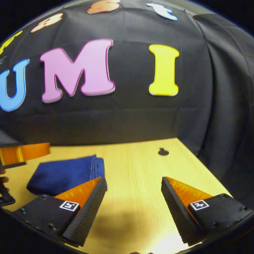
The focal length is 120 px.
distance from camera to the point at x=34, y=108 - 17.5in
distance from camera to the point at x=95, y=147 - 23.3in
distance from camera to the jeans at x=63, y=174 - 13.7in
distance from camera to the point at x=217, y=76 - 18.2in
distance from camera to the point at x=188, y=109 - 21.8in
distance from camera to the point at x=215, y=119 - 22.0in
